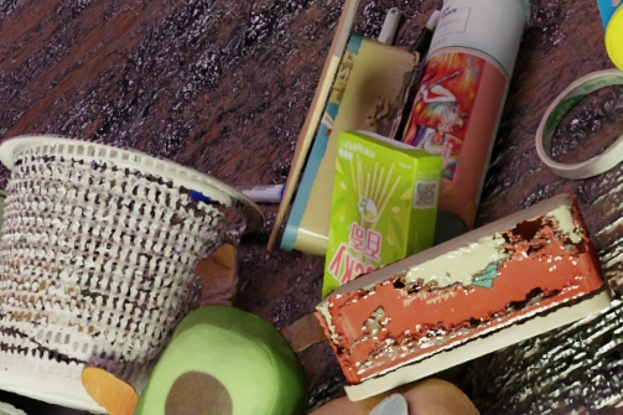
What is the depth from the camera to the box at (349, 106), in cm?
86.9
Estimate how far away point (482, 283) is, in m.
0.649
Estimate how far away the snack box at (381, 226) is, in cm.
78.0
